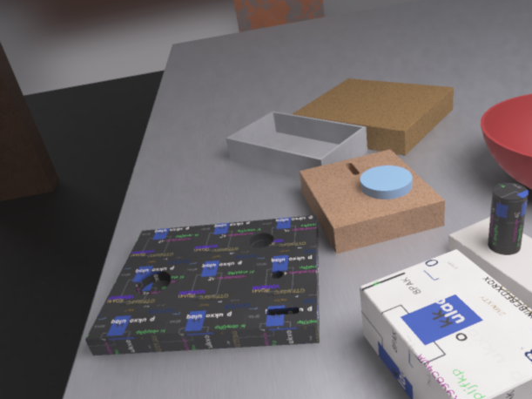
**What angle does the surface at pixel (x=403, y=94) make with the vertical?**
90 degrees

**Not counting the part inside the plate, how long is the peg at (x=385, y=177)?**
0.9 cm

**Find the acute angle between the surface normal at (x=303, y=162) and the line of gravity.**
90 degrees

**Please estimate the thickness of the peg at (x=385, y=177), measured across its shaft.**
4.7 cm

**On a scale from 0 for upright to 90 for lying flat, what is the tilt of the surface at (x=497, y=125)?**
24 degrees

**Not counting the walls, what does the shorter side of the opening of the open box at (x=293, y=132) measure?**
8.5 cm

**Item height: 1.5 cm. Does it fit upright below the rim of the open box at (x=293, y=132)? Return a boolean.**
true

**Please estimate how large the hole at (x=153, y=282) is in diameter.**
3.0 cm

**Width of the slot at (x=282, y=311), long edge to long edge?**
0.7 cm

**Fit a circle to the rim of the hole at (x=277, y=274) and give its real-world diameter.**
1.0 cm

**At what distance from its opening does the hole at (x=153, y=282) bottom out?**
1.0 cm

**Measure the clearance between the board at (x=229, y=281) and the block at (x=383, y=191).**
0.4 cm

